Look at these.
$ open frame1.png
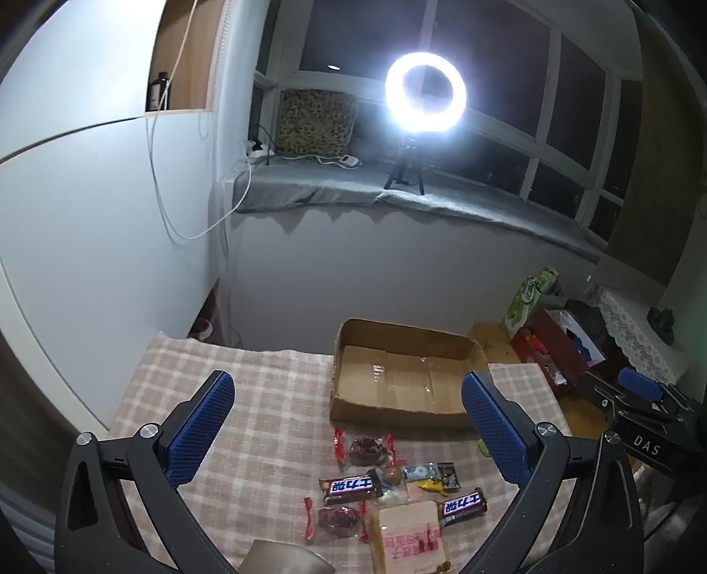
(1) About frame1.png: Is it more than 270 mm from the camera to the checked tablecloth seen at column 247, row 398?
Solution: yes
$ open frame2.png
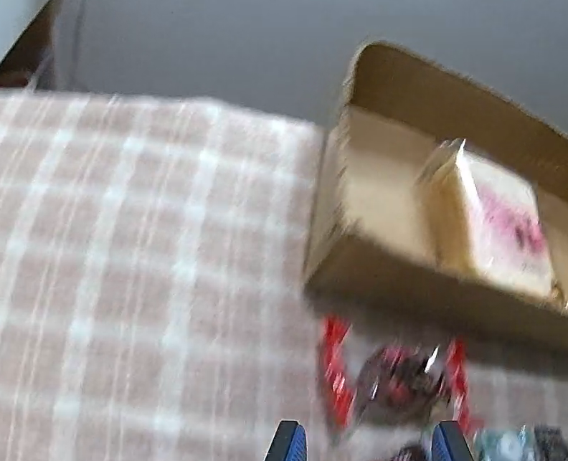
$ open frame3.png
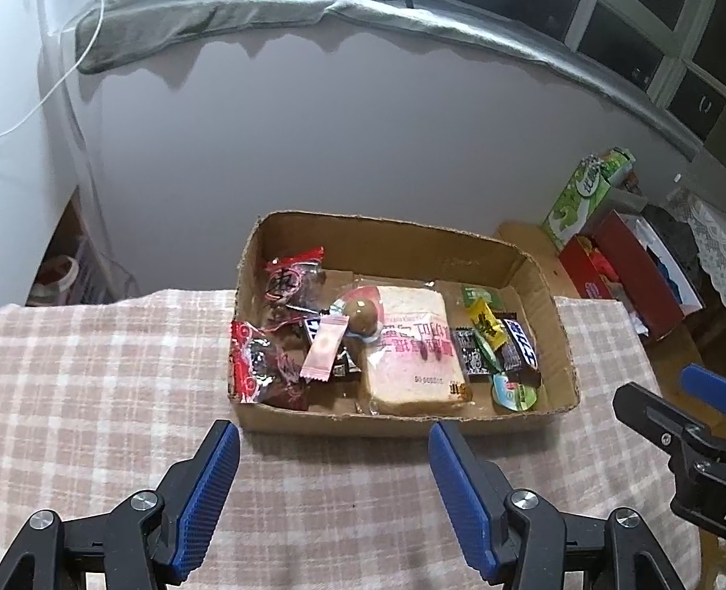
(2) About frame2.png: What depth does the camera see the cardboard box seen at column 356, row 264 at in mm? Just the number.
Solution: 205
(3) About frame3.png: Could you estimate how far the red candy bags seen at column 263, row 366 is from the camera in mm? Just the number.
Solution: 215
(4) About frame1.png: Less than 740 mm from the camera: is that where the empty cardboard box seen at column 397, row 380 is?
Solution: yes
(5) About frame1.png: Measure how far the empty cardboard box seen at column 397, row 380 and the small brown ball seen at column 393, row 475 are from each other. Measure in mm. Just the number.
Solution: 175
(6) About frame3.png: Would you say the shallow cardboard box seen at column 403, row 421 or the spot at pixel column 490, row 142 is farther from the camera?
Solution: spot at pixel column 490, row 142
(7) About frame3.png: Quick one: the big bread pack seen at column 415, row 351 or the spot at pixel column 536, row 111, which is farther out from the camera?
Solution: spot at pixel column 536, row 111
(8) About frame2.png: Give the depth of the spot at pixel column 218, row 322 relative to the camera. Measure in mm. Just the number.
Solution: 218
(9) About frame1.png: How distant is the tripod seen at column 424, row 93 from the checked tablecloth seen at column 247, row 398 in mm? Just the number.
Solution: 917
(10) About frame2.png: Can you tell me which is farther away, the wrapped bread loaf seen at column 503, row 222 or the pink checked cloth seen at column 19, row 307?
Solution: wrapped bread loaf
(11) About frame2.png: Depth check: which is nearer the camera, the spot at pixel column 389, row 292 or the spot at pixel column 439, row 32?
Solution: spot at pixel column 389, row 292
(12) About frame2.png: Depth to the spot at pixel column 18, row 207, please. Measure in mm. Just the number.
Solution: 220
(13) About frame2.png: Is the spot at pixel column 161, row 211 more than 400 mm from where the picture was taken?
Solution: no
